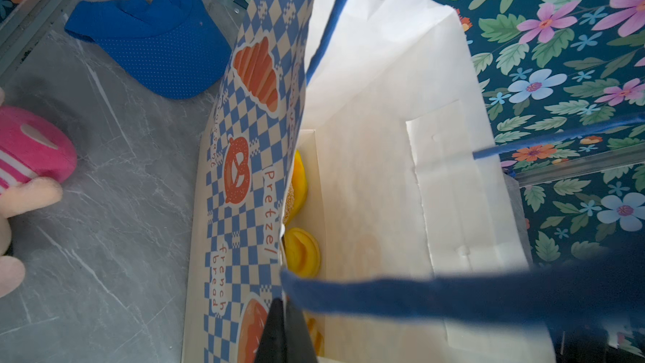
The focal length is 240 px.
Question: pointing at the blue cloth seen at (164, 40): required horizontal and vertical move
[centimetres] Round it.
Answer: left by 17 cm, up by 9 cm

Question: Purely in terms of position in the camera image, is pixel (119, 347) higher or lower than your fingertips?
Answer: lower

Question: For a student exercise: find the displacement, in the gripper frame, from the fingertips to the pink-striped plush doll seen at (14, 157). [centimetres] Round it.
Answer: left by 24 cm, up by 0 cm, forward by 14 cm

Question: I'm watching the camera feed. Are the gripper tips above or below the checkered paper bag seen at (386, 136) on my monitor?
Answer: below

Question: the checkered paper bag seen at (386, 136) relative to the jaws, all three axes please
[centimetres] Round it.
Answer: right by 9 cm, up by 2 cm, forward by 15 cm

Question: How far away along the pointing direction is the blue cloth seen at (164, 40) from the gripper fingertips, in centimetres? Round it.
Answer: 32 cm

